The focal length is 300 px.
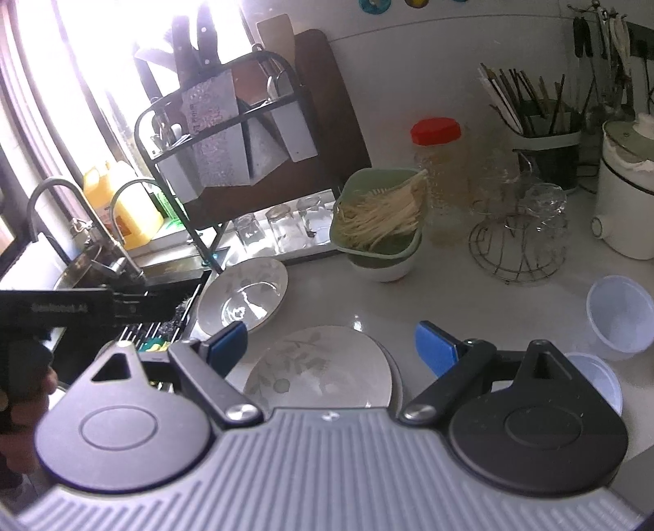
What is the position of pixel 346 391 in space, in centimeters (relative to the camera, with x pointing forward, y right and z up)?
(33.6, 1.8, -17.3)

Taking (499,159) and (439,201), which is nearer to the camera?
(499,159)

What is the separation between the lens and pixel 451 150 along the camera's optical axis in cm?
45.5

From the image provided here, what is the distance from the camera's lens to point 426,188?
36.9cm

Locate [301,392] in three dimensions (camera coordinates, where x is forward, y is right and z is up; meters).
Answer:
(0.352, -0.038, -0.184)

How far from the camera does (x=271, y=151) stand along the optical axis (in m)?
0.446

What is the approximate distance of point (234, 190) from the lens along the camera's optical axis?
0.548m

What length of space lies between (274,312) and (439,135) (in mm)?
394

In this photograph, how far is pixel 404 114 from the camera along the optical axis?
1.685 feet

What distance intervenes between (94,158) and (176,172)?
1.733ft

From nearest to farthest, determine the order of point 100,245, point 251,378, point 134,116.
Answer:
point 251,378
point 134,116
point 100,245

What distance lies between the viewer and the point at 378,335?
39.3 cm

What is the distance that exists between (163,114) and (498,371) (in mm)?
546

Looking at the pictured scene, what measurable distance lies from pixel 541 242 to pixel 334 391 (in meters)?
0.333

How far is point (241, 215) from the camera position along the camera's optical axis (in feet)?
1.959

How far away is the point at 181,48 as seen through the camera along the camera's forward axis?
0.320 metres

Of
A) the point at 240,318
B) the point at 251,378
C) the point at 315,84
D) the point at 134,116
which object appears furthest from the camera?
the point at 134,116

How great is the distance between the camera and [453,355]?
9.4 centimetres

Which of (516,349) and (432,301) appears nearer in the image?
(516,349)

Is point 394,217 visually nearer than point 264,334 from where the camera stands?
Yes

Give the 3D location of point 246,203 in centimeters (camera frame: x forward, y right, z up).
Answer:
(57.2, -16.7, 9.0)

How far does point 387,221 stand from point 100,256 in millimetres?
899

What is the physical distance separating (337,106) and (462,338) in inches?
16.28
